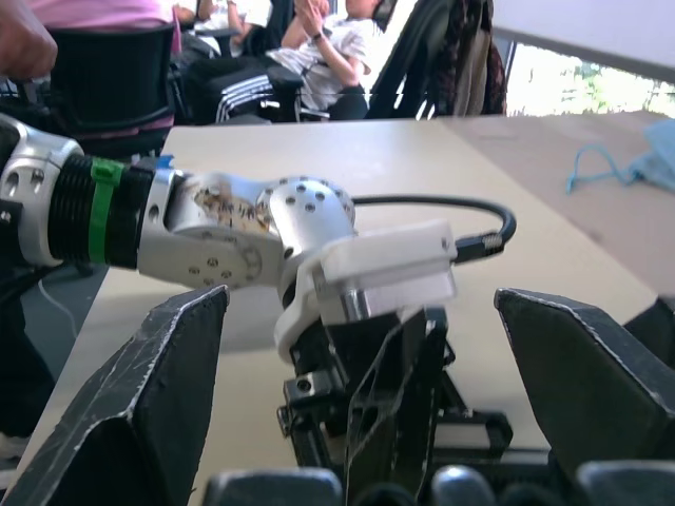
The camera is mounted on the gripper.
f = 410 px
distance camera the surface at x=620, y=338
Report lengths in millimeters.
69mm
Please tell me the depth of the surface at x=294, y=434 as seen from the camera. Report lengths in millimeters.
160mm
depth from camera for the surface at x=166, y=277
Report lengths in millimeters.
213mm
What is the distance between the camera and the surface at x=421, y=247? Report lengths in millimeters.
131mm
